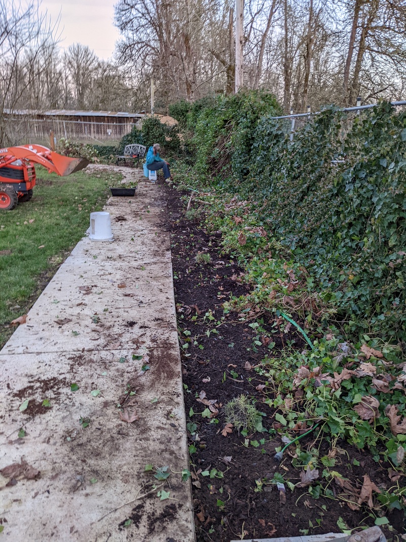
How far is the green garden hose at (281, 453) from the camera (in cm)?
247.5
